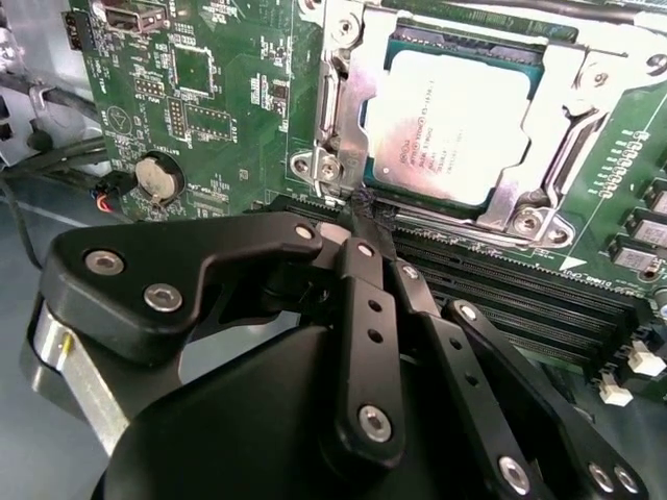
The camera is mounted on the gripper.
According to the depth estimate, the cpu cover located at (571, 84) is 11 cm from the camera.
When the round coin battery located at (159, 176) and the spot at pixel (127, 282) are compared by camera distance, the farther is the round coin battery located at (159, 176).
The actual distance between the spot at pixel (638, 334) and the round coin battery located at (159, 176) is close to 19 cm.
